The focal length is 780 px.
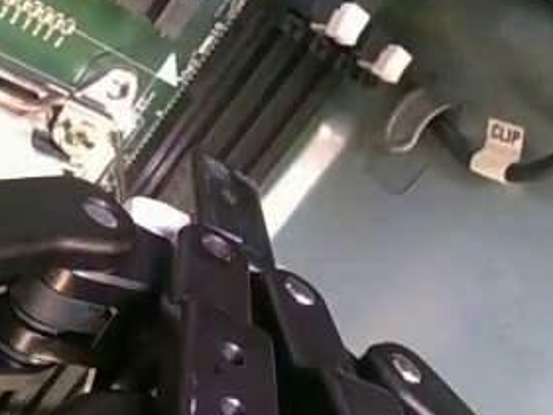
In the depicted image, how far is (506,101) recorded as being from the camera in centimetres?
18.6

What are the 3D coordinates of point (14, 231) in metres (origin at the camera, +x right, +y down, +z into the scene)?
(-0.032, 0.003, 0.093)

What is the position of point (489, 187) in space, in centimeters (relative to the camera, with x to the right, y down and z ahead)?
(4.8, -0.4, 18.7)

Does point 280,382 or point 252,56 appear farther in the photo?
point 252,56

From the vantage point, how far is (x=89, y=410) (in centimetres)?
8.0

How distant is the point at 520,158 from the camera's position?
18.0 cm

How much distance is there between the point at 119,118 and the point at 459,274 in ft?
0.28

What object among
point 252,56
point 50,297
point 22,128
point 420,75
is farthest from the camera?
point 420,75

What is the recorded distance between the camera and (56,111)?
16.0 cm

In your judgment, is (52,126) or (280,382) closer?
(280,382)

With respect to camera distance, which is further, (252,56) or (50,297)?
(252,56)

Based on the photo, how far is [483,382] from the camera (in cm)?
17.6

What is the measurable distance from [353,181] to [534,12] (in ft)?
0.19

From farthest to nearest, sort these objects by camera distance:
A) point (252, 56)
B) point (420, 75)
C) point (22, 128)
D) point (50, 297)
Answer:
point (420, 75) → point (252, 56) → point (22, 128) → point (50, 297)

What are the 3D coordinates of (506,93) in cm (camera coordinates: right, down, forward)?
(5.2, -2.6, 18.6)

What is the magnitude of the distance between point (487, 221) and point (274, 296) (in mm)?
83

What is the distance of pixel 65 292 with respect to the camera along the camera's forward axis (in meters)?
0.10

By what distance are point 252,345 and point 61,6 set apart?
0.290 ft

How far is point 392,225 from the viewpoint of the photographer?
200 mm

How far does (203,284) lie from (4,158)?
0.228 feet

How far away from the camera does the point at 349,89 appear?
8.40 inches

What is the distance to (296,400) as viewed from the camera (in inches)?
3.97

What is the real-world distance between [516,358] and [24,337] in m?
0.11
